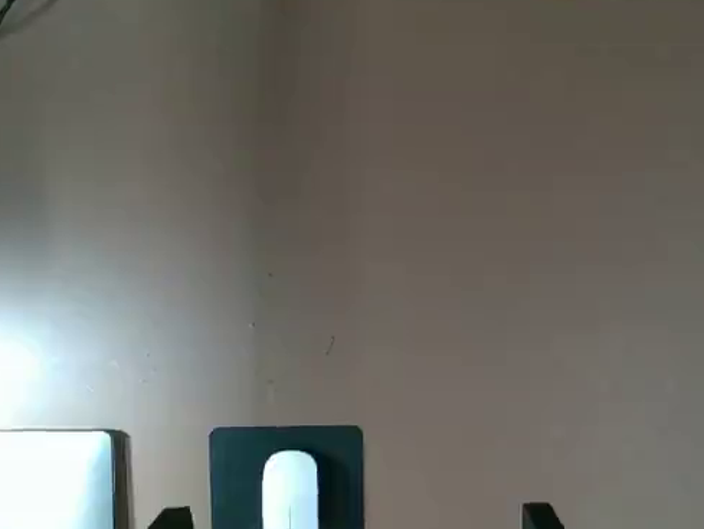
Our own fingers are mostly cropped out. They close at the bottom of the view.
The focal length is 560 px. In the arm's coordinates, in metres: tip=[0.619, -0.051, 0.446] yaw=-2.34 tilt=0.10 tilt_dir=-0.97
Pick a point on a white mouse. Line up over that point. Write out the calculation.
White mouse: at (291, 469)
Going straight down, the gripper lands at: (379, 355)
Gap right in the picture: about -0.090 m
Gap up in the picture: about -0.112 m
Picture right, in the arm's axes = (cos(yaw), sin(yaw)) = (cos(-2.34), sin(-2.34)) = (-0.696, -0.718)
Picture up, in the arm's axes = (-sin(yaw), cos(yaw)) = (0.718, -0.696)
Move = gap right * picture right + gap up * picture up = -0.090 * (-0.696, -0.718) + (-0.112) * (0.718, -0.696) = (-0.018, 0.143) m
Goal = tip + move = (0.619, -0.051) + (-0.018, 0.143) = (0.601, 0.092) m
Length of the move = sqrt((-0.018)^2 + 0.143^2) = 0.144 m
Lined up to begin with (within 0.02 m)? 0.144 >= 0.02, so no
